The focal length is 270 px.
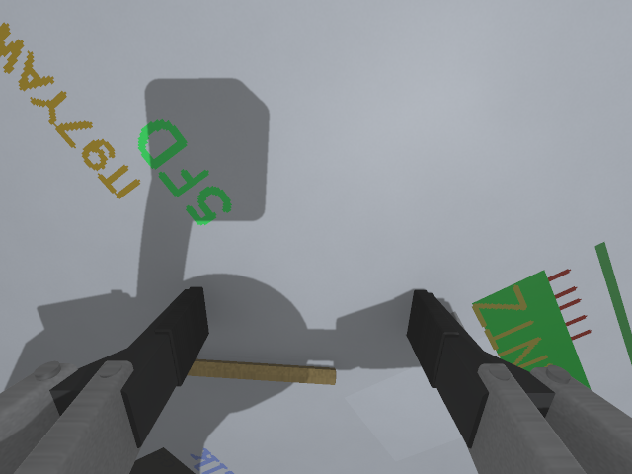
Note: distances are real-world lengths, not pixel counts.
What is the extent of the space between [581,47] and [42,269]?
0.663ft

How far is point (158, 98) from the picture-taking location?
0.086 meters

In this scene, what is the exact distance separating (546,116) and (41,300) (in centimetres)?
20.2

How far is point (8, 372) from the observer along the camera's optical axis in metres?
0.128

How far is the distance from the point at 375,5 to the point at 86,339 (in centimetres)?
16.9

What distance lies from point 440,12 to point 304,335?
0.121m

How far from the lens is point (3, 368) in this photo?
0.418 feet

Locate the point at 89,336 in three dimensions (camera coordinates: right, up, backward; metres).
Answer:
(-0.101, -0.044, -0.120)

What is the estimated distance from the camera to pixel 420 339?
0.329 feet

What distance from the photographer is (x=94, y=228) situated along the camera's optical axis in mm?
102

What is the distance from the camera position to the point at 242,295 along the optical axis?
0.111m

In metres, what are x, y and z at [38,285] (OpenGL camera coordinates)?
(-0.115, -0.020, -0.111)

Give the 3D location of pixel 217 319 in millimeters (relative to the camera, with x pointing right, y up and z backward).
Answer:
(-42, -35, -115)

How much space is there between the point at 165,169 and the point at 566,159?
136 mm

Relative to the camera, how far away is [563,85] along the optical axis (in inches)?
3.26

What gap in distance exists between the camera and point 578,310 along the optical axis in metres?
0.110

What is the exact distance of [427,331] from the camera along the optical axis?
0.311 ft
